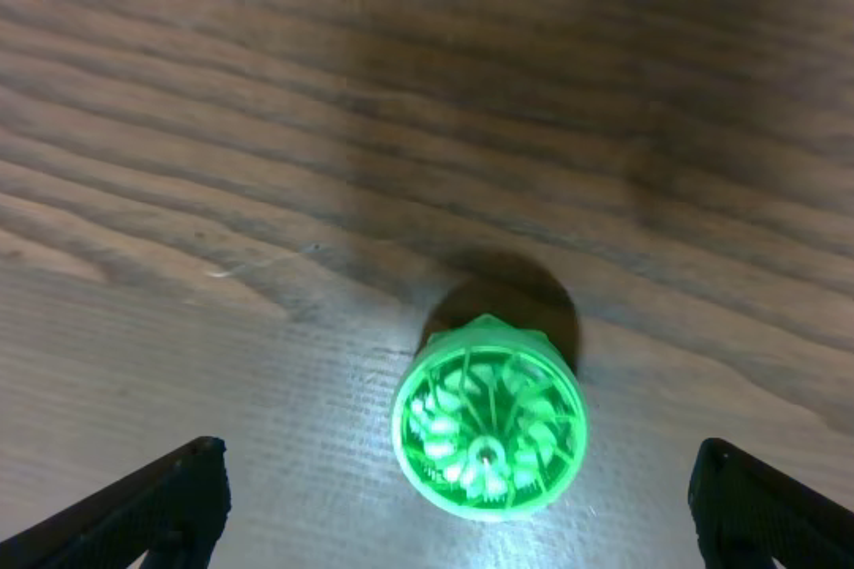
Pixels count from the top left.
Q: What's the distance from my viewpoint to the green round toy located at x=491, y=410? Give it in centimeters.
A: I'd say 12.8 cm.
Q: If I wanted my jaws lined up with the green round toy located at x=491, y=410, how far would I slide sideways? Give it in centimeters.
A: My estimate is 1.1 cm to the right.
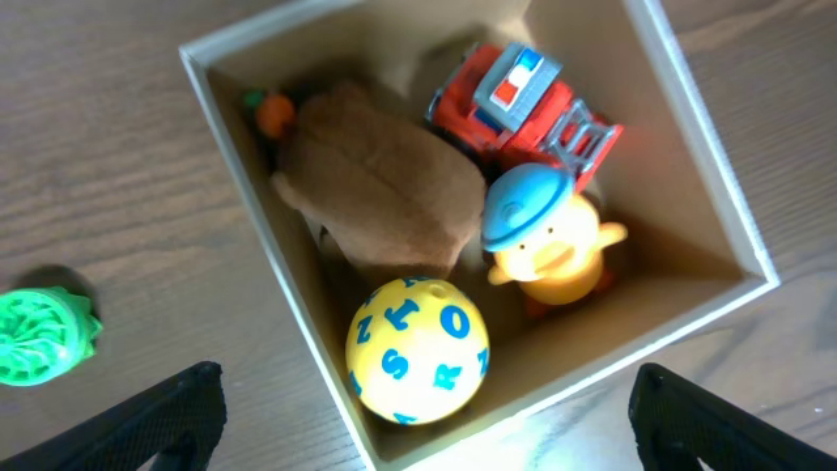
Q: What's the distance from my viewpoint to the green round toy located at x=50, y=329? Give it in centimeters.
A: I'd say 22.7 cm.
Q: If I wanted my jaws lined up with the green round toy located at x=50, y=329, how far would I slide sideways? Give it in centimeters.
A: My estimate is 20.0 cm to the left.
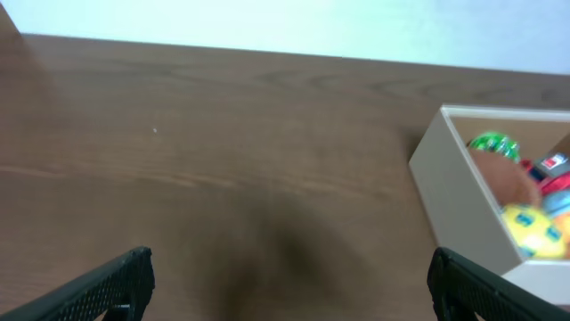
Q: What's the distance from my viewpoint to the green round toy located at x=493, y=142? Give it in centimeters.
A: I'd say 35.0 cm.
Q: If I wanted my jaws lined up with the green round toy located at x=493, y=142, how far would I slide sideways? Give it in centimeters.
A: My estimate is 25.2 cm to the right.
